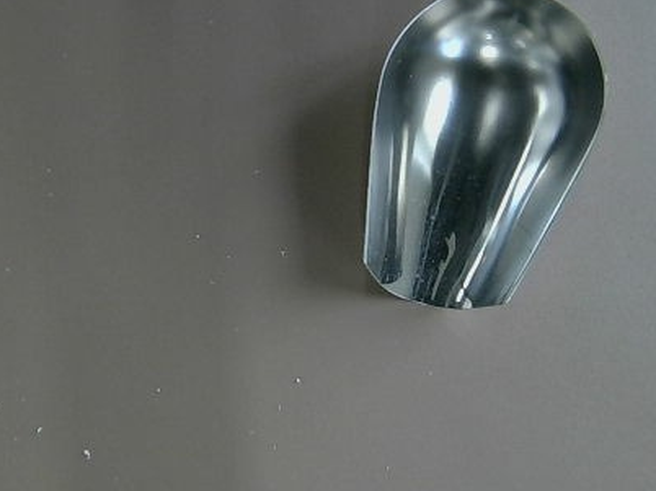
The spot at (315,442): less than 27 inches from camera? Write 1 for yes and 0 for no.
1

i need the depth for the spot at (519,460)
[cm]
37.6 centimetres

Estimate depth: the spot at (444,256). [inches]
14.1 inches

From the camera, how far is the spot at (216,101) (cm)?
37.3 centimetres

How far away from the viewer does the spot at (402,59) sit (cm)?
33.8 centimetres

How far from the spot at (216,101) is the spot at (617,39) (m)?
0.197 metres

